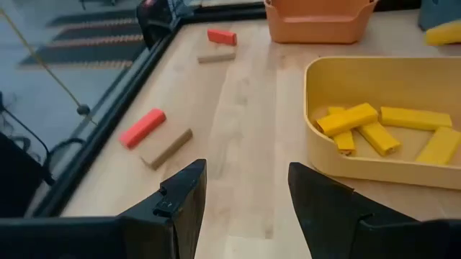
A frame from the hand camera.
Suppose a robot labels objects in order along a horizontal pass, and the red block at x=130, y=139 gets an earlier label than the yellow block at x=413, y=119. Did it start at the left or right? Answer: Left.
If the photo were rotated 180 degrees, which side of the yellow block at x=413, y=119 would the red block at x=130, y=139 be on, left or right? Answer: Right.
